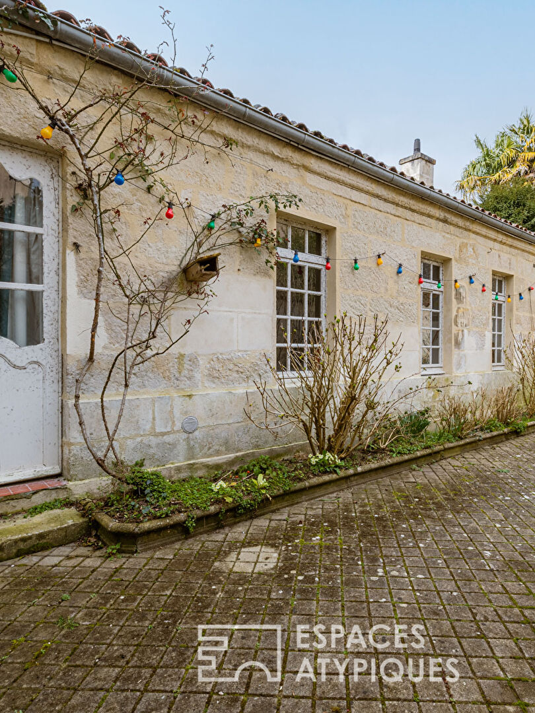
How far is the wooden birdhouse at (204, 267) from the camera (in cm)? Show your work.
Endpoints: (184, 273), (218, 265)
Actual size ≈ 28.7 cm
Apparent size = √((218 - 184)² + (273 - 265)²) = 35 px
Focal length ≈ 450 px
Distance = focal length × actual size / apparent size = 450 × 28.7 / 35 = 369.0 cm
